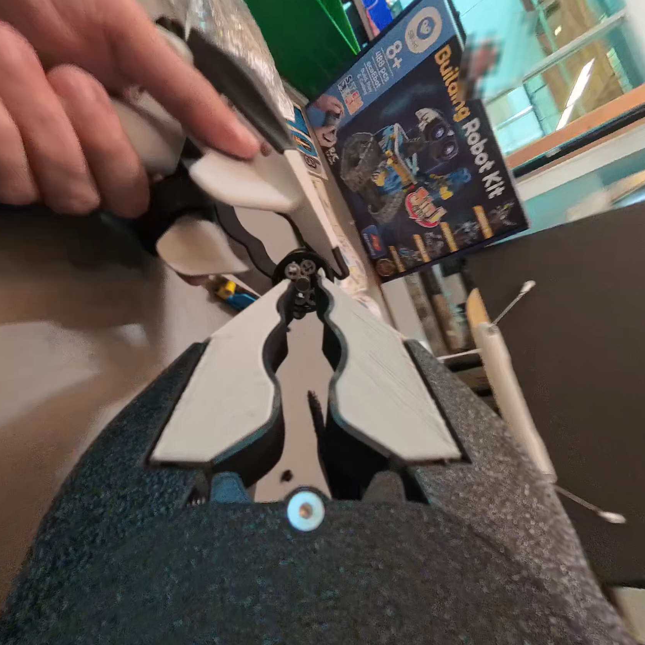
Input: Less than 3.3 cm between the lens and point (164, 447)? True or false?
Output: False
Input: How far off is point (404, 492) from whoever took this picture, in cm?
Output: 6.3 cm, roughly.
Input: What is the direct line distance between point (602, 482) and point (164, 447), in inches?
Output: It's about 21.1 in.
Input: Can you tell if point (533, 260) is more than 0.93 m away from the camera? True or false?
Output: False
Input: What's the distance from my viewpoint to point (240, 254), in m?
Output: About 0.169 m from the camera.
